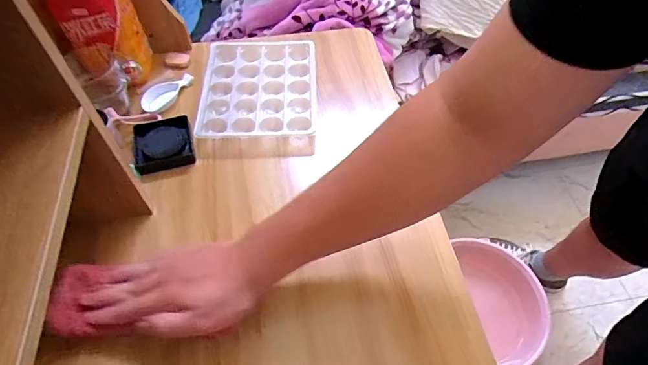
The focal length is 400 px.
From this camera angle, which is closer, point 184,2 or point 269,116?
point 269,116

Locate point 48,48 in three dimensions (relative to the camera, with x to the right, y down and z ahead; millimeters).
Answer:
(-214, -104, 308)

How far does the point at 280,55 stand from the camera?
0.651 meters

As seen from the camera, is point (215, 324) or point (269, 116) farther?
point (269, 116)

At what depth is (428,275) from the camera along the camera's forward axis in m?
0.521

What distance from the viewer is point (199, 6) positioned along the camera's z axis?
4.293 feet

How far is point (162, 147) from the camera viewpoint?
21.45 inches

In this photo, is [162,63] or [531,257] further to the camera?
[531,257]

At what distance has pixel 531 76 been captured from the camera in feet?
0.991

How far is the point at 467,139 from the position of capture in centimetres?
33.3

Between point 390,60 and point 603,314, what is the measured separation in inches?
36.59

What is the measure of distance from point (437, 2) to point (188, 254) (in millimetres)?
877

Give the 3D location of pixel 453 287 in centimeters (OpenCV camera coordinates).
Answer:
(17.0, 13.8, 52.0)

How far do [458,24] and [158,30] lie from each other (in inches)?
28.03

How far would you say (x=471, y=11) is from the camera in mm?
974

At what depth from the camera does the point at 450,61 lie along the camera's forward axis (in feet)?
3.670

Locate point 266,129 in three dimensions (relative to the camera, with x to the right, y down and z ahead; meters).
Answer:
(-0.083, -0.077, 0.571)

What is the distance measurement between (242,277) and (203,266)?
0.045 m

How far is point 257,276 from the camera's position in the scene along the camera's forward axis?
0.378 meters

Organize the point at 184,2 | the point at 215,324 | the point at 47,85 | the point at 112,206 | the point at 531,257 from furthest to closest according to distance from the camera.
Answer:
the point at 184,2, the point at 531,257, the point at 112,206, the point at 215,324, the point at 47,85

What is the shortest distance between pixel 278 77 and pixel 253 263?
13.62 inches

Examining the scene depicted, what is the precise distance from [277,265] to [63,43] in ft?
1.435

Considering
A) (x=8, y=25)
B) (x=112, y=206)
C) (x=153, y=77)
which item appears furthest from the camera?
(x=153, y=77)
